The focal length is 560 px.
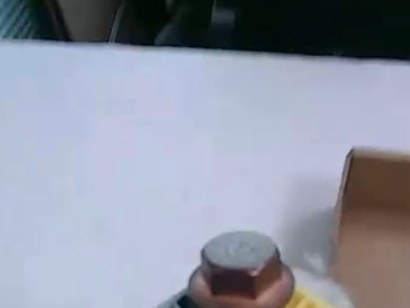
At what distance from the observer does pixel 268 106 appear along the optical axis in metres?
0.42

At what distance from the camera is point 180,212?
1.138ft

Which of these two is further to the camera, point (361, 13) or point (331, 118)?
point (361, 13)

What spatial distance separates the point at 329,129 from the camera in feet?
1.32

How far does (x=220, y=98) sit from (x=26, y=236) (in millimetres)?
175

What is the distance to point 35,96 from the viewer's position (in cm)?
44.0

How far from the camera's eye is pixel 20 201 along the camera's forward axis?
1.179 ft

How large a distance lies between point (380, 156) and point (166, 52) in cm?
23.3

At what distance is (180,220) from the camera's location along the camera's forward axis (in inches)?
13.49

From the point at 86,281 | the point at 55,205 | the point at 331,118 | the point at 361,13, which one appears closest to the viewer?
the point at 86,281

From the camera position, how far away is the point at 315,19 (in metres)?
0.69

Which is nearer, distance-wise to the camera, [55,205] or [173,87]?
[55,205]

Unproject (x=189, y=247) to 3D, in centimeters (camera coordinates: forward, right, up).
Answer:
(32.6, -0.9, -5.5)

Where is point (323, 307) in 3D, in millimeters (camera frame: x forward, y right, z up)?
(111, 24, -31)

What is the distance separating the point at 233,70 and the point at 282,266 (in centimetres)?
35.6

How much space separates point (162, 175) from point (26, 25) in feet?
2.81

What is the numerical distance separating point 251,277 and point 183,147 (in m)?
0.29

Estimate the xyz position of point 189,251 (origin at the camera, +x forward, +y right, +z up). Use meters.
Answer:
(0.324, -0.009, -0.056)

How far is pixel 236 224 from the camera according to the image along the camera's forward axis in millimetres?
338

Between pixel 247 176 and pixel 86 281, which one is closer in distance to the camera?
pixel 86 281

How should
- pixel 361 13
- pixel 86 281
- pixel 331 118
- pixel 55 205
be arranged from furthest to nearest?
pixel 361 13, pixel 331 118, pixel 55 205, pixel 86 281

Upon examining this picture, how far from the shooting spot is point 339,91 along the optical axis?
43.5cm

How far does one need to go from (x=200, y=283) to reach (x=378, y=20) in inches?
24.97
